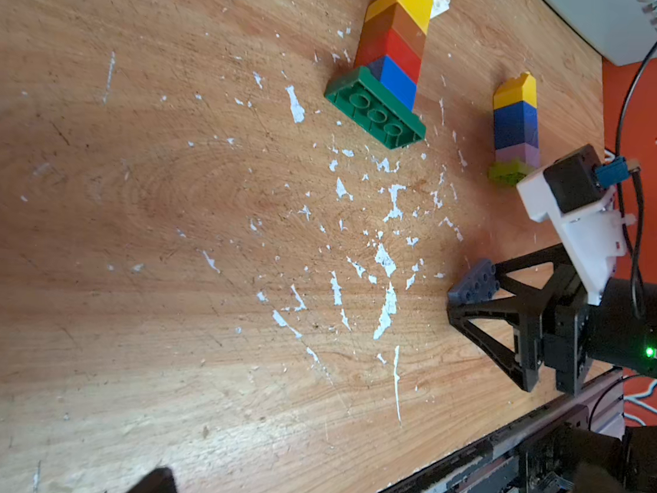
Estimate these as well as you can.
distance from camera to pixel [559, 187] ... 22.0 centimeters
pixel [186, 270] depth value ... 19.3 centimeters
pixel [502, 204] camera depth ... 38.8 centimeters
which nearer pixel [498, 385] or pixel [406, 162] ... pixel [406, 162]
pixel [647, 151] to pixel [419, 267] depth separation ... 33.2 centimeters
